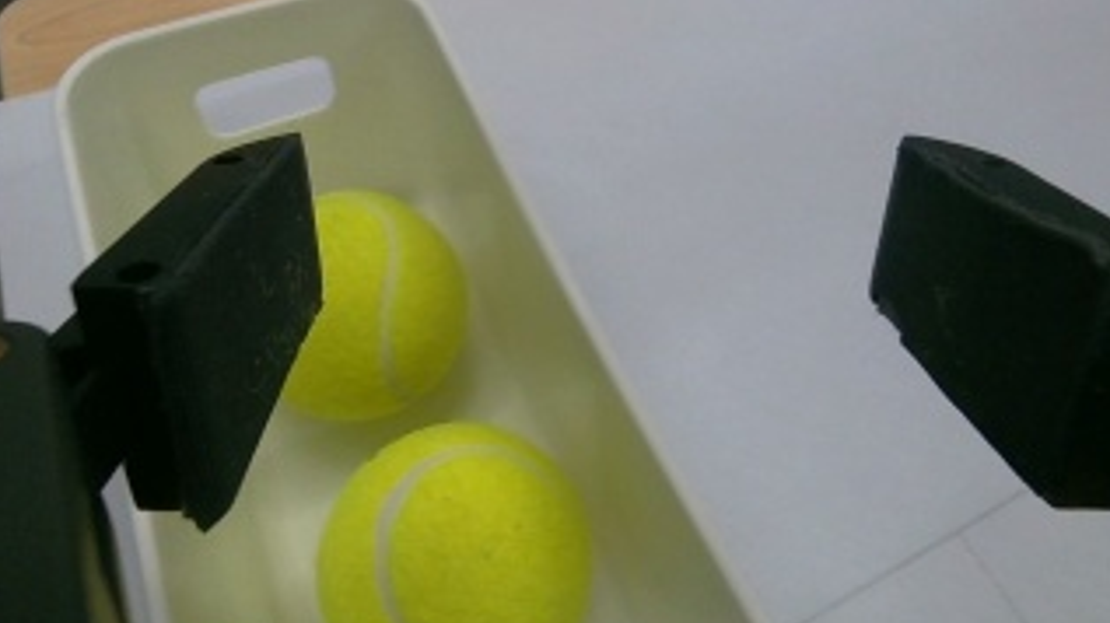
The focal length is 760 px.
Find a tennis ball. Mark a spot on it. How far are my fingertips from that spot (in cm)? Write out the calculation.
Where the fingertips would meet: at (583, 215), depth ≈ 10.8 cm
Tennis ball: at (453, 551), depth ≈ 16.9 cm
Forward = object depth − fingertip depth = 16.9 − 10.8 = 6.1 cm
Right of the fingertips ≈ -2.6 cm
Down from the fingertips ≈ 7.2 cm
Distance = √(forward² + right² + down²) = √(6.1² + (-2.6)² + 7.2²) = 9.8 cm
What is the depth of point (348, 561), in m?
0.175
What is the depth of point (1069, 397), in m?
0.076
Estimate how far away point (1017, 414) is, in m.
0.082
